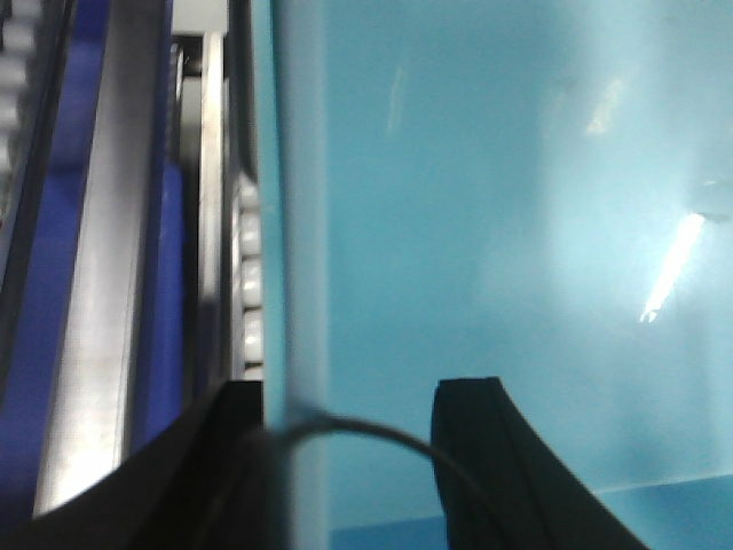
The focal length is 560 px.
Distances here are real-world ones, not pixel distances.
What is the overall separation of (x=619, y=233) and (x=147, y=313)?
0.232 m

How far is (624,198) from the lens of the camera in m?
0.210

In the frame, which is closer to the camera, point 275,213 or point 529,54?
point 275,213

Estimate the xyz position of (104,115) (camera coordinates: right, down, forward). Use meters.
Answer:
(-0.153, -0.083, 0.354)

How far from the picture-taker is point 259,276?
0.364 metres

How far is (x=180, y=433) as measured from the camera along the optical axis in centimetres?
8.5

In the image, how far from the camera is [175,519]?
70 millimetres

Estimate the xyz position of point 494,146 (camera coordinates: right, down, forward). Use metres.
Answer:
(0.053, -0.039, 0.214)

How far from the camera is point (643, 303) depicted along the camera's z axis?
20.9cm

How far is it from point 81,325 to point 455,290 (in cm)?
18.9

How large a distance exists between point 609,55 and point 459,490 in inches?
7.36

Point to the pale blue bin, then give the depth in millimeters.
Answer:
[515, 229], 211 millimeters

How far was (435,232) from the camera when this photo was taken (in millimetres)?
215

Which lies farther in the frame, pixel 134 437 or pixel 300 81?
pixel 134 437

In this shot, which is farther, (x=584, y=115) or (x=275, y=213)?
(x=584, y=115)

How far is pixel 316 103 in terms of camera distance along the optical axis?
213 millimetres

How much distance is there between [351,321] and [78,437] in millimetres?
143

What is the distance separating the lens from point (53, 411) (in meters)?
0.264
